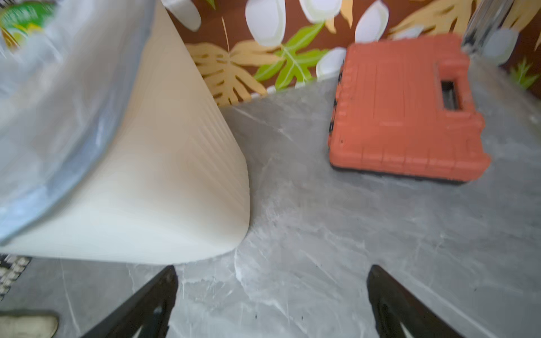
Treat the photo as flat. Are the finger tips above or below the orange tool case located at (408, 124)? In the photo, the finger tips are below the orange tool case located at (408, 124).
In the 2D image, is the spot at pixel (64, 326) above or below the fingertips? In the 2D image, the spot at pixel (64, 326) is below the fingertips.
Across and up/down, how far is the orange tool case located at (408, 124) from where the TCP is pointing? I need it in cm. 20.1 centimeters right and 1.7 centimeters up, then it's aligned.
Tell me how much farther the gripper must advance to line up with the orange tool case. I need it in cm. That'd be 21.3 centimeters.
